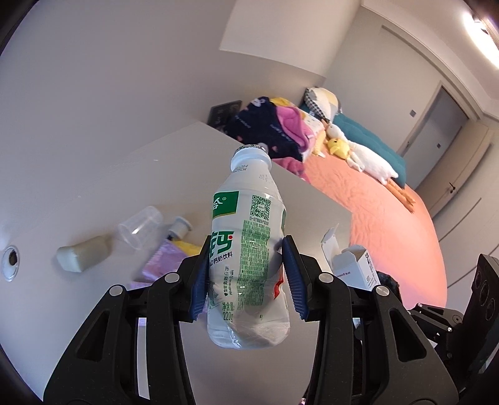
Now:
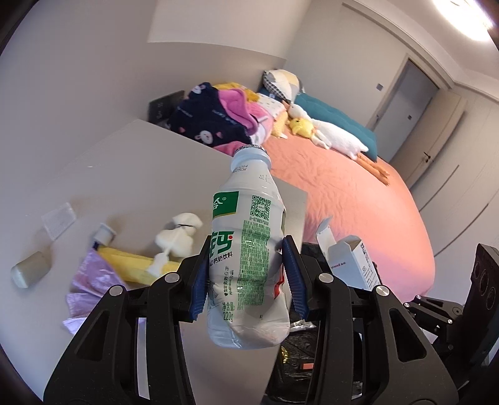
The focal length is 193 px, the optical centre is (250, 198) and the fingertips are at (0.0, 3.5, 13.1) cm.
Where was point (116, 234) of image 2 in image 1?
[193, 228]
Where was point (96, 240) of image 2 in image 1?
[171, 232]
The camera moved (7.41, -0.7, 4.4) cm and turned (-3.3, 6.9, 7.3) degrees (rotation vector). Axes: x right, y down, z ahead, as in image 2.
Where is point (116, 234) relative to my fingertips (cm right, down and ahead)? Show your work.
Same point in image 1: (193, 228)
Lens distortion: too large to triangulate
Depth by eye ≈ 22.6 cm
Right of the camera ≈ -19.4 cm
Down from the camera ≈ 5.2 cm
Offset = (right, down, depth) - fingertips = (-19.4, 5.2, 22.6) - (0.0, 3.5, 13.1) = (-19.4, 1.7, 9.5) cm
Is that point where the fingertips would close? no
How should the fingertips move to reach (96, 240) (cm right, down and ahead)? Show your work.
Same point in image 1: (171, 232)
Lens distortion: too large to triangulate
Depth by eye ≈ 19.0 cm
Right of the camera ≈ -20.5 cm
Down from the camera ≈ 5.6 cm
Offset = (right, down, depth) - fingertips = (-20.5, 5.6, 19.0) - (0.0, 3.5, 13.1) = (-20.5, 2.1, 5.9) cm
Is that point where the fingertips would close? no
